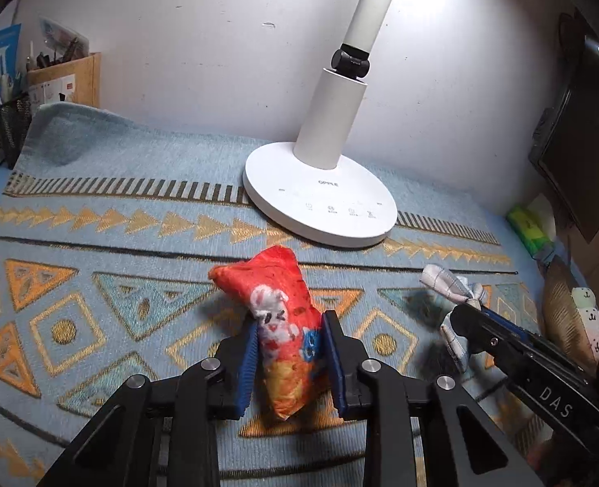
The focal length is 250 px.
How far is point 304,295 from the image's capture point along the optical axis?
11.6 cm

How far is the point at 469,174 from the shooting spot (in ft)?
1.18

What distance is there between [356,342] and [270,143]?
25.4 cm

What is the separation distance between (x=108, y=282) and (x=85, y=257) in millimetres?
30

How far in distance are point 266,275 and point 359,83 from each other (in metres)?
0.18

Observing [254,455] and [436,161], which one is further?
[436,161]

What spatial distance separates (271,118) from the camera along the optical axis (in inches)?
10.52

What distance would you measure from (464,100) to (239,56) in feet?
1.00

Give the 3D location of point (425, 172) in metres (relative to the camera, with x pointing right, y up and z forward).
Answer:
(0.198, 0.113, 0.348)

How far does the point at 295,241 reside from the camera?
18.4 centimetres

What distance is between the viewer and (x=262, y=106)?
255 mm

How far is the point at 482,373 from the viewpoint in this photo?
0.472ft

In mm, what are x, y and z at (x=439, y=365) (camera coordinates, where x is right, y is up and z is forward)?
(99, -84, 141)

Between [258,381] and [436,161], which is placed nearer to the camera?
[258,381]

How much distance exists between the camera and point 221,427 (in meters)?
0.09

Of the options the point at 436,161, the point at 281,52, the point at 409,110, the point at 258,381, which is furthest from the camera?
the point at 436,161

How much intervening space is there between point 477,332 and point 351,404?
0.340 feet

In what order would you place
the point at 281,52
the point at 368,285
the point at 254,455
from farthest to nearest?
the point at 281,52 > the point at 368,285 > the point at 254,455

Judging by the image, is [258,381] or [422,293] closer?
[258,381]

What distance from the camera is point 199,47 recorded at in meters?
0.19

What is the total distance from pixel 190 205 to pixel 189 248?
0.04m

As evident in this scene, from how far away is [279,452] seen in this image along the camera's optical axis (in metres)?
0.09

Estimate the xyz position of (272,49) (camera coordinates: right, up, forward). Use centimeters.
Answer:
(-2.7, 20.8, 20.9)
